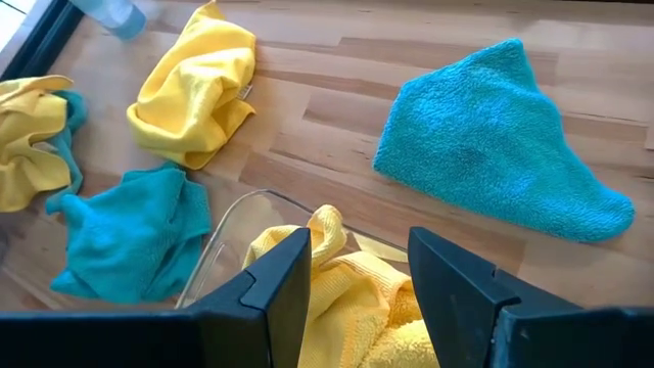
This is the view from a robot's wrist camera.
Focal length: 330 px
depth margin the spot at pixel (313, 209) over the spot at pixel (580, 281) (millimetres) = 85
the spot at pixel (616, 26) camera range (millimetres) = 300
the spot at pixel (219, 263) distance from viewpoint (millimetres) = 347
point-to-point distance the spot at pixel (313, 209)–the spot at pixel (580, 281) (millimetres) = 230
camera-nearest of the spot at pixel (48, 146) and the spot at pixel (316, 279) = spot at pixel (316, 279)
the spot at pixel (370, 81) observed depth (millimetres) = 363
